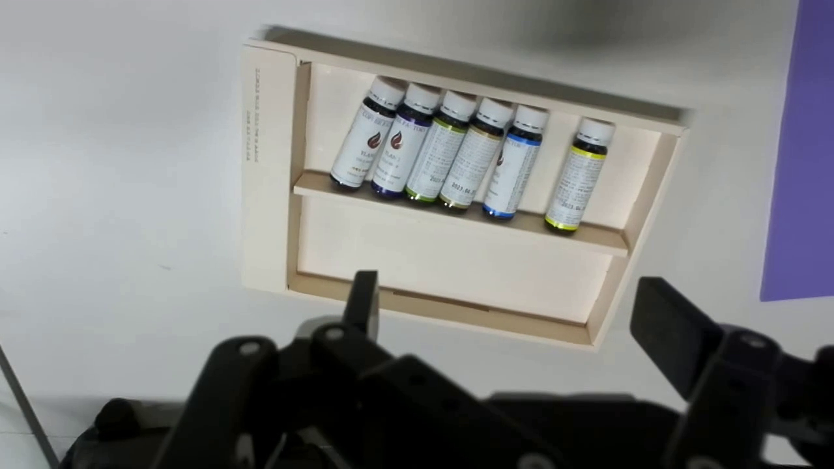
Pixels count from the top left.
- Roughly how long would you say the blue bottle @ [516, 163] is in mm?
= 79
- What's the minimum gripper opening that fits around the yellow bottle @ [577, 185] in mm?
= 25
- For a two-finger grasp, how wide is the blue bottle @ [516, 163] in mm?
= 23
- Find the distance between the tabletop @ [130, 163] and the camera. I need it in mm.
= 361
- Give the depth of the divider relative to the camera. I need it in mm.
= 348
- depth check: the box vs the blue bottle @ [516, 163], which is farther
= box
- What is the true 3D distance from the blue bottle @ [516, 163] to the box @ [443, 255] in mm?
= 95
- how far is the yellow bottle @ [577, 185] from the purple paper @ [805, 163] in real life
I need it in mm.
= 156
